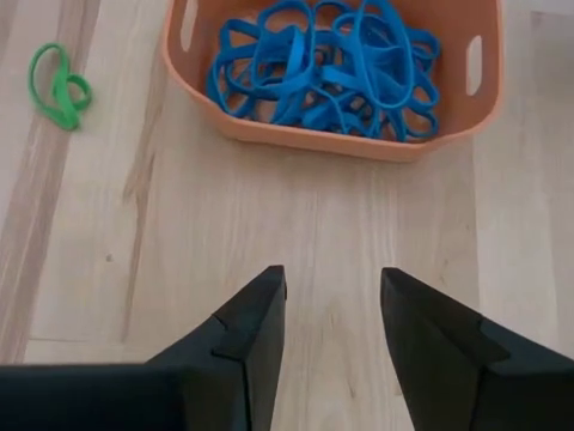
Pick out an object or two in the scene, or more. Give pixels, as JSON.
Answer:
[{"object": "orange basket", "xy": [331, 132]}]

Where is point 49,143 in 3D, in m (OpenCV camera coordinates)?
(-0.129, -0.039, 0.213)

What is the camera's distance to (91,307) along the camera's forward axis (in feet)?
0.643

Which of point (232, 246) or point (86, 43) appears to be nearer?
point (232, 246)

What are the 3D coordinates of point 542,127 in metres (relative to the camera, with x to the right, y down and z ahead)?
(0.162, -0.056, 0.239)

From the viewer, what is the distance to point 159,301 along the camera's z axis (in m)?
0.199

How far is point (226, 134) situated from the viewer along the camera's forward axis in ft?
0.702

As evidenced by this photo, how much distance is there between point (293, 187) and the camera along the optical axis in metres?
0.218

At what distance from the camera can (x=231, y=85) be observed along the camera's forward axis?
0.702ft

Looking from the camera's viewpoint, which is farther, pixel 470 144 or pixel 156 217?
pixel 470 144

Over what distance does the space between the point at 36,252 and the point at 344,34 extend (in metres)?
0.197

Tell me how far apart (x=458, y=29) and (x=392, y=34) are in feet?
0.125

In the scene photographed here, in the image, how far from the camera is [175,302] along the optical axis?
0.199 m

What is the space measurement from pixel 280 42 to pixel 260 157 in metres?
0.062

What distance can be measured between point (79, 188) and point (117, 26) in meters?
0.101

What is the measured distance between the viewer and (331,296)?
206 mm

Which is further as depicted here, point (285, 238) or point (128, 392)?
point (285, 238)

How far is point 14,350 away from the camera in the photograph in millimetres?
189
